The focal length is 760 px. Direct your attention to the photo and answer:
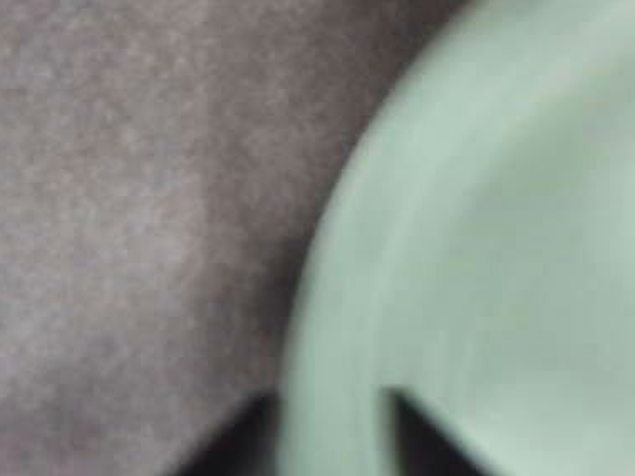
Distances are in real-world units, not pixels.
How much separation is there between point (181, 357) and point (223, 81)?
0.05 m

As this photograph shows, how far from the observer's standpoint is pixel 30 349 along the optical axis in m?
0.14

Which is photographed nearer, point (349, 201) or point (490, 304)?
point (349, 201)

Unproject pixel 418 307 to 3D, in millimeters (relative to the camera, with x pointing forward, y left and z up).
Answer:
(141, -19, -13)

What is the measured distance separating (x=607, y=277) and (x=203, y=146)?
0.271 ft

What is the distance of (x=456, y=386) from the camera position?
149mm

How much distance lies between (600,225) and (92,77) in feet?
0.32

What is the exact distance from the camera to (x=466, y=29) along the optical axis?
0.377 ft

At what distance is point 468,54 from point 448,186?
2.5 cm

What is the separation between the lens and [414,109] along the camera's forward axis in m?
0.12

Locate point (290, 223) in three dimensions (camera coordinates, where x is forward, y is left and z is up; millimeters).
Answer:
(144, 5, 3)

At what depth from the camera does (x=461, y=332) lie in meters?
0.15

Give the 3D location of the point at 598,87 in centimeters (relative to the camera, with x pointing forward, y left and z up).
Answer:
(13.8, -5.2, 2.7)

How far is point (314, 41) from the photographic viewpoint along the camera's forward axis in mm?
138

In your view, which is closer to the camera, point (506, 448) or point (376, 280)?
point (376, 280)

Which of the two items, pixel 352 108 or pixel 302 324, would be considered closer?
pixel 302 324

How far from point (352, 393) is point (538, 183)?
52 millimetres

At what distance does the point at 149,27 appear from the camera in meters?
0.13

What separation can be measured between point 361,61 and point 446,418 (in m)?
0.07

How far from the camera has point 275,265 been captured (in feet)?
0.48

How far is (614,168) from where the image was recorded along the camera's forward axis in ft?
0.47
